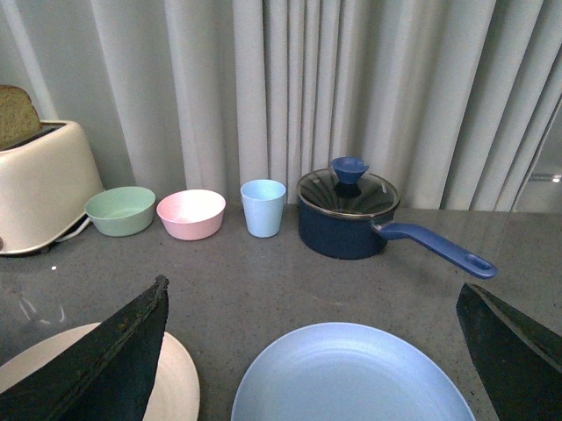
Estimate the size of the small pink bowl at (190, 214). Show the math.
True span: about 11.4 cm
Edges: (158, 214), (223, 214)
Span in pixels = 223 - 158 = 65 px
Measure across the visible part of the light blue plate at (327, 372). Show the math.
True span: about 20.1 cm
Edges: (246, 371), (443, 371)
Span in pixels = 443 - 246 = 197 px
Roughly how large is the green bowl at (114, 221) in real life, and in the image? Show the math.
True span: about 11.6 cm
Edges: (86, 211), (154, 211)
Span in pixels = 154 - 86 = 68 px
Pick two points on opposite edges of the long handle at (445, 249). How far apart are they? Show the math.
True span: about 16.0 cm
Edges: (384, 224), (497, 271)
Span in pixels = sqrt((497 - 384)^2 + (271 - 224)^2) = 122 px
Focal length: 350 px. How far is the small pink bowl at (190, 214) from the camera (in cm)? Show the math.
Distance from the camera = focal length * true span / span in pixels = 350 * 11.4 / 65 = 61.4 cm
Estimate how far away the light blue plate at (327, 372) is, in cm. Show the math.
Distance from the camera = focal length * true span / span in pixels = 350 * 20.1 / 197 = 35.7 cm
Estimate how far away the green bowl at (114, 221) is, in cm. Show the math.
Distance from the camera = focal length * true span / span in pixels = 350 * 11.6 / 68 = 59.7 cm
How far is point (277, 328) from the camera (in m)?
0.433
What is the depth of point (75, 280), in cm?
50.2
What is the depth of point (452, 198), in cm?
68.8
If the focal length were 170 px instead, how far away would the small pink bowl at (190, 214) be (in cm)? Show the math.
Distance from the camera = focal length * true span / span in pixels = 170 * 11.4 / 65 = 29.8 cm
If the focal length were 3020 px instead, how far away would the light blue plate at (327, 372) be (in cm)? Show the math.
Distance from the camera = focal length * true span / span in pixels = 3020 * 20.1 / 197 = 308.1 cm
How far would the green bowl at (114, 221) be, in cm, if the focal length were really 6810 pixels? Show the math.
Distance from the camera = focal length * true span / span in pixels = 6810 * 11.6 / 68 = 1161.7 cm
